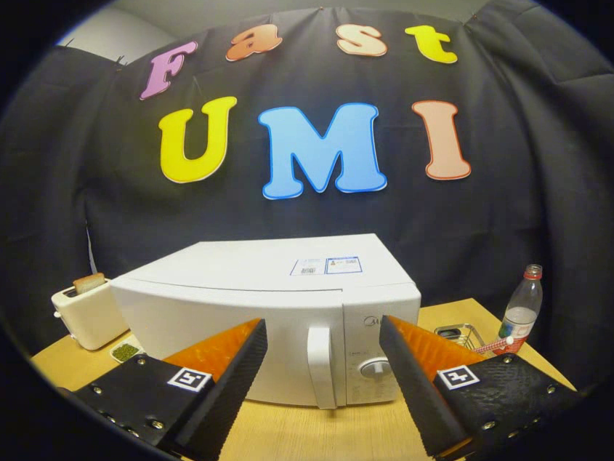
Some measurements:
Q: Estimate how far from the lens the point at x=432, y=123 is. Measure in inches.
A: 21.7
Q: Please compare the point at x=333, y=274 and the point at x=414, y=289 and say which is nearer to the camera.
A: point at x=414, y=289
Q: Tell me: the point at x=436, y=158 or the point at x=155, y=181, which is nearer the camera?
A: point at x=436, y=158
